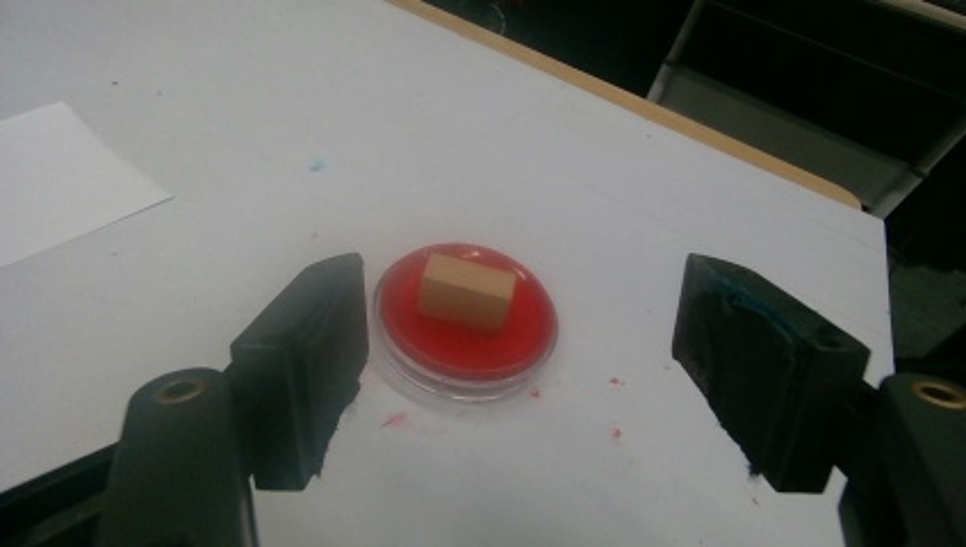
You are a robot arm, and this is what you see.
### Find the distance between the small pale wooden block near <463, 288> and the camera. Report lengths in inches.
7.4 inches.

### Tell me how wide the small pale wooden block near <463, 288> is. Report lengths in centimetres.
3.4 centimetres.

